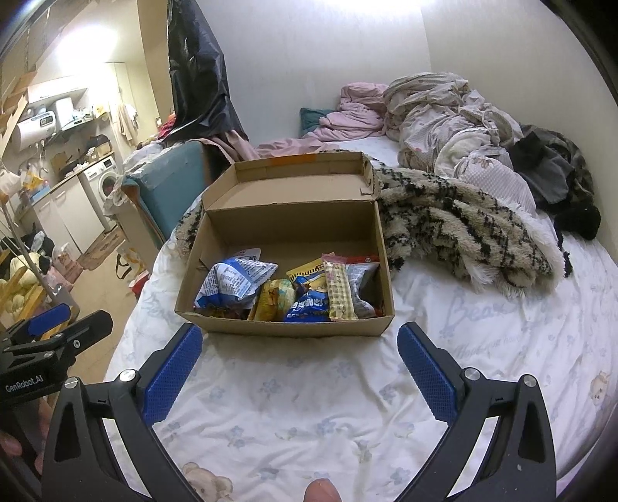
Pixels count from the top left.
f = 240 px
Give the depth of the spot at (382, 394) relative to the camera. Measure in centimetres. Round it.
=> Its depth is about 24 cm.
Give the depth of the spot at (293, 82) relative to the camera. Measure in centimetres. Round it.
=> Its depth is about 132 cm.
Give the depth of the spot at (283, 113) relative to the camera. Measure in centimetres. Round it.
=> Its depth is about 145 cm.
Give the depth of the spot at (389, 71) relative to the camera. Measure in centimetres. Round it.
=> Its depth is about 121 cm.
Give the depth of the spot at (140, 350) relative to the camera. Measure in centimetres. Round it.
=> Its depth is about 33 cm.
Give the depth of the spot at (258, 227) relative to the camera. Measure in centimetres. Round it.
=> Its depth is about 41 cm.
